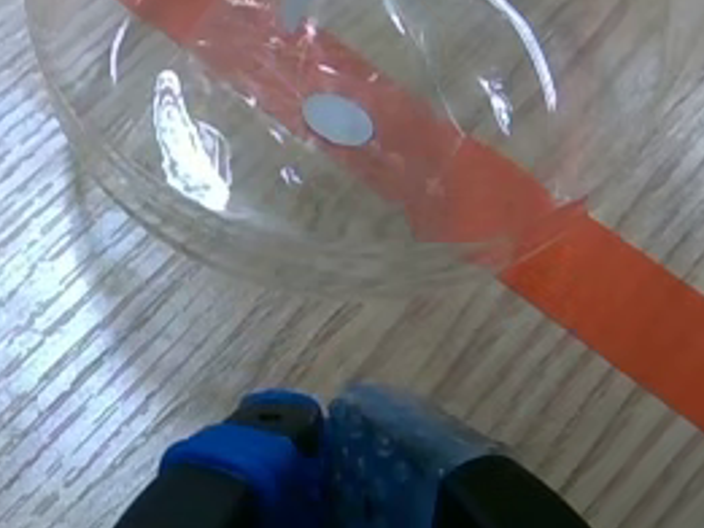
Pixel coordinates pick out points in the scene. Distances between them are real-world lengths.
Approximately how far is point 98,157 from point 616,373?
0.087 m

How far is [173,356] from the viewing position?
15.4 cm

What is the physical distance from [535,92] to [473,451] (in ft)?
0.324

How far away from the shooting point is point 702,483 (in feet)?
0.503

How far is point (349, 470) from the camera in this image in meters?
0.113

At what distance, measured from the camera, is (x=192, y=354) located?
155mm

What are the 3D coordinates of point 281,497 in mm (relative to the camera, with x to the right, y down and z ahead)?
(-7, 24, 106)

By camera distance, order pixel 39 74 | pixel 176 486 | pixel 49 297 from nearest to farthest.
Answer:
1. pixel 176 486
2. pixel 49 297
3. pixel 39 74

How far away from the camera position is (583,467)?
15.2 centimetres

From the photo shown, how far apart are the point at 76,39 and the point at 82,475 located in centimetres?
7.9

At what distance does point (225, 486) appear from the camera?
0.323 feet

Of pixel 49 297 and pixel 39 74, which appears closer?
pixel 49 297

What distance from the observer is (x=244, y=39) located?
186 millimetres

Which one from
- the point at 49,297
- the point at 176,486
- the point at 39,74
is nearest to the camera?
the point at 176,486

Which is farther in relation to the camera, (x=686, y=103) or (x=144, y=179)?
(x=686, y=103)

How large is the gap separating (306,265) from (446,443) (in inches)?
2.48

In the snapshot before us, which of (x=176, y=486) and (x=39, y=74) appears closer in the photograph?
(x=176, y=486)

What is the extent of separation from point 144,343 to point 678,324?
81 mm

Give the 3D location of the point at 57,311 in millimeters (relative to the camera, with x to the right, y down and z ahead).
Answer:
(-44, 7, 156)

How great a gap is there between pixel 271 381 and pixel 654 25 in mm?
99

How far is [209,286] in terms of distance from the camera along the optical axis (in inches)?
6.36

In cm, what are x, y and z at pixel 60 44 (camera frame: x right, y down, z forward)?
(-5.0, -3.7, 18.2)

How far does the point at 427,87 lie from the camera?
0.611ft
